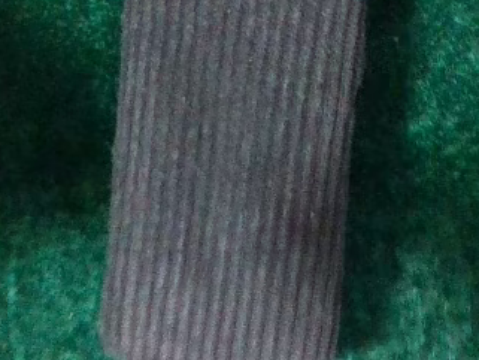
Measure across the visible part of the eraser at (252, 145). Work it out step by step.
Actual size: about 5.2 cm
Edges: (117, 136), (348, 152)
Apparent size = sqrt((348 - 117)^2 + (152 - 136)^2) = 232 px
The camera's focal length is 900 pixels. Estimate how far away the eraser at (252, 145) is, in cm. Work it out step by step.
Depth = focal length * actual size / apparent size = 900 * 5.2 / 232 = 20.2 cm
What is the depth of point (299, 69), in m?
0.195
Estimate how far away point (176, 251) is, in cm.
20.3
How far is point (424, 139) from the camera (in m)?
0.224
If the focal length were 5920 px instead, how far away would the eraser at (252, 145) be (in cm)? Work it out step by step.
Depth = focal length * actual size / apparent size = 5920 * 5.2 / 232 = 132.7 cm
